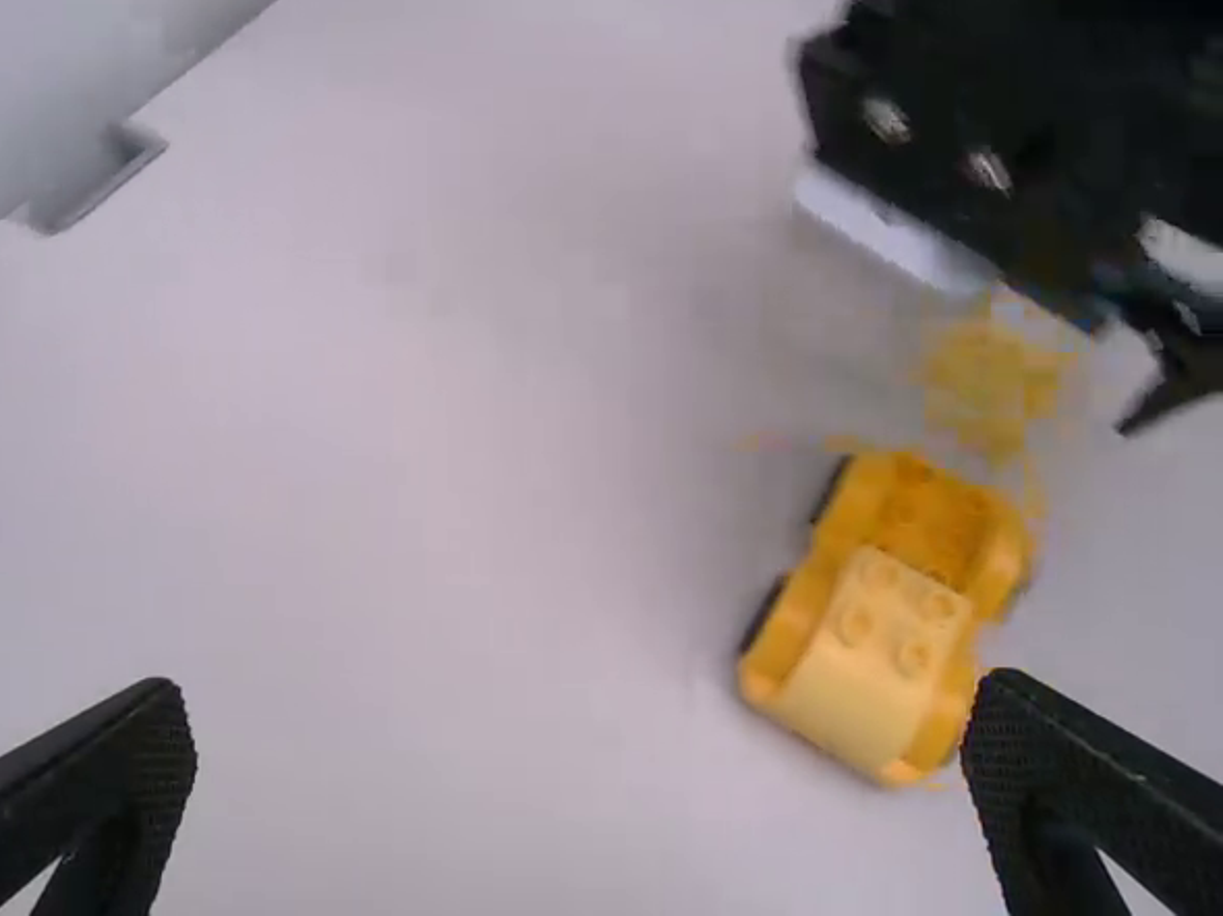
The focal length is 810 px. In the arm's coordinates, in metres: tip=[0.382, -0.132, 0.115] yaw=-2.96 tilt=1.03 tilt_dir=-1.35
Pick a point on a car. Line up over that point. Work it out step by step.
Car: at (871, 637)
Spot straight below the gripper: (618, 846)
Offset right in the image ~ 0.067 m
Offset up in the image ~ 0.044 m
Image right, in the arm's axes = (cos(yaw), sin(yaw)) = (cos(-2.96), sin(-2.96)) = (-0.984, -0.181)
Image up, in the arm's axes = (-sin(yaw), cos(yaw)) = (0.181, -0.984)
Move = offset right * image right + offset up * image up = 0.067 * (-0.984, -0.181) + 0.044 * (0.181, -0.984) = (-0.058, -0.055) m
New position = tip + move = (0.382, -0.132) + (-0.058, -0.055) = (0.324, -0.187) m
Length of the move = sqrt((-0.058)**2 + (-0.055)**2) = 0.080 m
Already lined up (within 0.02 m)? 0.080 >= 0.02, so no
